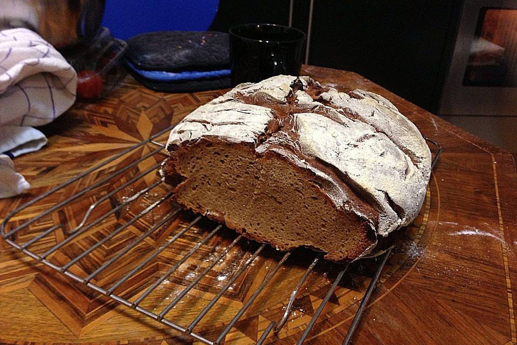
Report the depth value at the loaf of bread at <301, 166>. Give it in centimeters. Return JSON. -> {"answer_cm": 62.1}
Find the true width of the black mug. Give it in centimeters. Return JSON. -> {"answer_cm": 9.4}
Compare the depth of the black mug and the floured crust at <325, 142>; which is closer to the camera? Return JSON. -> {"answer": "floured crust"}
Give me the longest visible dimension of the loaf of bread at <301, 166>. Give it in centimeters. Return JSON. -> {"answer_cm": 25.1}
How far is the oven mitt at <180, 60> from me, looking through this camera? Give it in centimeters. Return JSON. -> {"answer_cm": 96.3}
